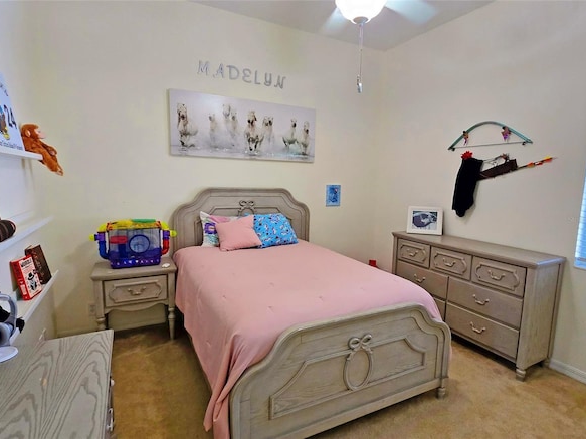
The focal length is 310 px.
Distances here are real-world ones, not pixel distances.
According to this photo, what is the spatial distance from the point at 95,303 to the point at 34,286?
2.17 feet

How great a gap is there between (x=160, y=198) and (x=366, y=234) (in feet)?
7.82

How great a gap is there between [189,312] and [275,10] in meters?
2.61

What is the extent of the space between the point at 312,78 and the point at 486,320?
2675 mm

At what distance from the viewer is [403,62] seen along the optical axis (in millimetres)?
3440

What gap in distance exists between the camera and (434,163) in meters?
3.16

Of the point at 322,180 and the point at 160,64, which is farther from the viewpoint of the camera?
the point at 322,180

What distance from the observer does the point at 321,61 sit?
3.29m

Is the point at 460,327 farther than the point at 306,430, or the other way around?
the point at 460,327

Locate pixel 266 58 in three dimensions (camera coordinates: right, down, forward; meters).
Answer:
(-0.25, -1.54, 3.01)

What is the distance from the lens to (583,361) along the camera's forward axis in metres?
2.17

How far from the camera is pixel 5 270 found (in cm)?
139

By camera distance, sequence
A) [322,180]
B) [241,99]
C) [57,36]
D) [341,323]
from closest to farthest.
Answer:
[341,323] < [57,36] < [241,99] < [322,180]

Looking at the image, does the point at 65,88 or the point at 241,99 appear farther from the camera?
the point at 241,99

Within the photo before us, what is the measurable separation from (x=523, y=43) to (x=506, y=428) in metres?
2.62

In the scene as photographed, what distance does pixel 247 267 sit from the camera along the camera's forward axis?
2.09 metres

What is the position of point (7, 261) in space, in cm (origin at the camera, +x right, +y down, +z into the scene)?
(-134, 20, 143)

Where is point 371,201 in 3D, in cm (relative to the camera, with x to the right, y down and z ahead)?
(95, -22, 385)

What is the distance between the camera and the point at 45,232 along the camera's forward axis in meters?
2.32

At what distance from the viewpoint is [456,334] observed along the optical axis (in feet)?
8.43

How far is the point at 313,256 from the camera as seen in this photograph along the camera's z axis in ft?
7.96

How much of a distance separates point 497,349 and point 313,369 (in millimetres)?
1599

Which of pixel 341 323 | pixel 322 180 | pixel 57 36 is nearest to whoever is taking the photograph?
pixel 341 323
